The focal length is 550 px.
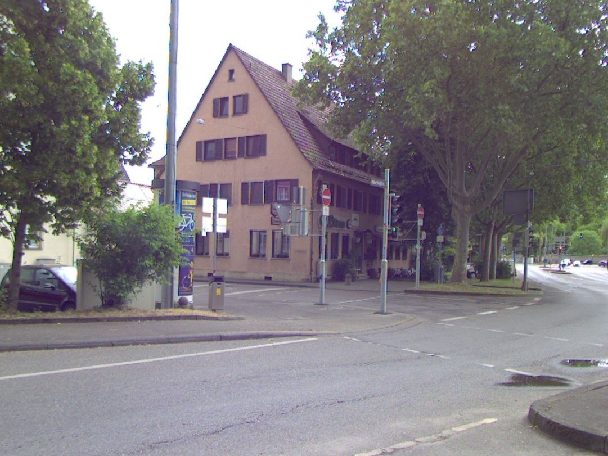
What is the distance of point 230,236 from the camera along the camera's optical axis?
35173 millimetres

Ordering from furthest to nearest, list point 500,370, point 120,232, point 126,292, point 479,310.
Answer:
point 479,310, point 126,292, point 120,232, point 500,370

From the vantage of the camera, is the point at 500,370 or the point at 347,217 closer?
the point at 500,370

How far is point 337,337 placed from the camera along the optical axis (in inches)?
412

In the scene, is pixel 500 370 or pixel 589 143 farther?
pixel 589 143

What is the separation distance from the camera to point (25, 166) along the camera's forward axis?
9.86 m

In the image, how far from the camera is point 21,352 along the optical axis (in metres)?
7.51

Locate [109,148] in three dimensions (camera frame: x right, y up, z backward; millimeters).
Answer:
(-3876, 1519, -10788)

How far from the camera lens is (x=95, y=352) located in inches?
307

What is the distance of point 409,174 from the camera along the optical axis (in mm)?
36551

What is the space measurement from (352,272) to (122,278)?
24526 millimetres

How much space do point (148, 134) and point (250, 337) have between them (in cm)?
476

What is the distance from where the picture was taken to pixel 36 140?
428 inches

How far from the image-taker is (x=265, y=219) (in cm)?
3402

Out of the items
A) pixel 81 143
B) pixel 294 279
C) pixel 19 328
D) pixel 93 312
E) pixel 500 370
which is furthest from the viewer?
pixel 294 279

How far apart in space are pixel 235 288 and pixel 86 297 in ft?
37.9

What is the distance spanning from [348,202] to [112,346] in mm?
30101

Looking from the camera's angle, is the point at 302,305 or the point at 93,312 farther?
the point at 302,305

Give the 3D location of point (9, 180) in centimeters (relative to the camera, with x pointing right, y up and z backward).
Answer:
(-518, 82, -937)

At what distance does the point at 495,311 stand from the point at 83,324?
40.0 feet

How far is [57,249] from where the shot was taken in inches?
964

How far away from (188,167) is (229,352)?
2994 centimetres

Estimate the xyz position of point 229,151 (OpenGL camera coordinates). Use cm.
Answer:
(-480, 466, -3533)
